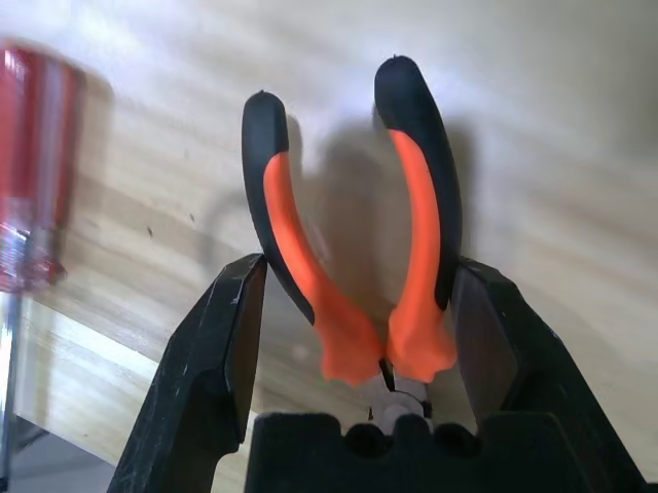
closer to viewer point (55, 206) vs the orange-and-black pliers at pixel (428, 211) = The orange-and-black pliers at pixel (428, 211)
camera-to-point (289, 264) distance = 11.3 centimetres
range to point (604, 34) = 12.1 centimetres
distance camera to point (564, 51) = 12.3 centimetres
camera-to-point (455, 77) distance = 12.9 centimetres
